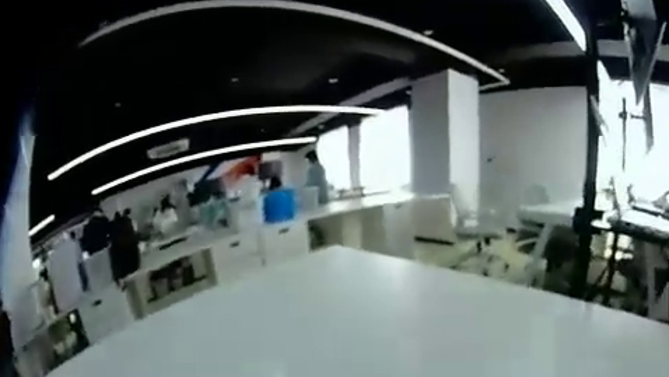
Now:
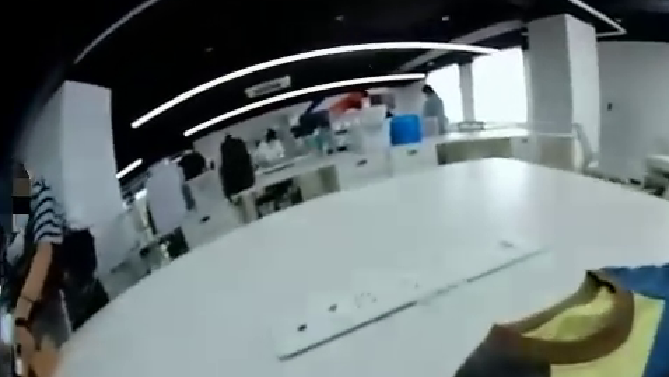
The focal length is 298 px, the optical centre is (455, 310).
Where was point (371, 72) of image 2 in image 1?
[264, 136]
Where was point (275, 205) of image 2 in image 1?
[168, 283]
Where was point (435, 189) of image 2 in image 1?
[248, 303]
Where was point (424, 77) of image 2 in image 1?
[315, 141]
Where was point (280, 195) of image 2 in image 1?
[172, 272]
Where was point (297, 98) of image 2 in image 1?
[194, 162]
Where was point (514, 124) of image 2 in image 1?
[397, 186]
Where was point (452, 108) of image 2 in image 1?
[338, 173]
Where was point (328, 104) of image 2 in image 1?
[223, 169]
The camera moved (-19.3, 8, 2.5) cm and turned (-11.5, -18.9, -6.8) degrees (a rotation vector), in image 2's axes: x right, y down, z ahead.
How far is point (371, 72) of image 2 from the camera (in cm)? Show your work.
In image 1: (264, 136)
Lens distortion: too large to triangulate
Depth ~ 434.0 cm
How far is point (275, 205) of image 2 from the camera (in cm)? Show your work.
In image 1: (168, 283)
Lens distortion: too large to triangulate
Depth ~ 356.8 cm
